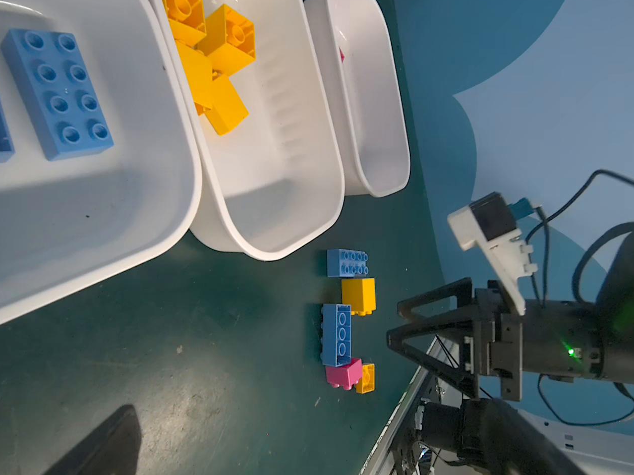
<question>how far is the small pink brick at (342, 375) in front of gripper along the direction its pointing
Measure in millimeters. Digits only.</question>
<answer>202</answer>
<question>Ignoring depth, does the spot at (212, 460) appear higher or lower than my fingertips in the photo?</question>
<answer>lower</answer>
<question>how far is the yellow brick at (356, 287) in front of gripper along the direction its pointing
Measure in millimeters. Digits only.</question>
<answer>281</answer>
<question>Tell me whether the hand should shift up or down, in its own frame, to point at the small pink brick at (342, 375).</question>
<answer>down</answer>
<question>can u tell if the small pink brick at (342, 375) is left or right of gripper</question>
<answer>right</answer>
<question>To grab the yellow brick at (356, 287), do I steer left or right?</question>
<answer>right</answer>
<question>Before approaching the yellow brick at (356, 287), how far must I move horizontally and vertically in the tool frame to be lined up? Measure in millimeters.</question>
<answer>right 60, down 182</answer>
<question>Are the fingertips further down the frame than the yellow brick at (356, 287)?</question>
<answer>yes</answer>
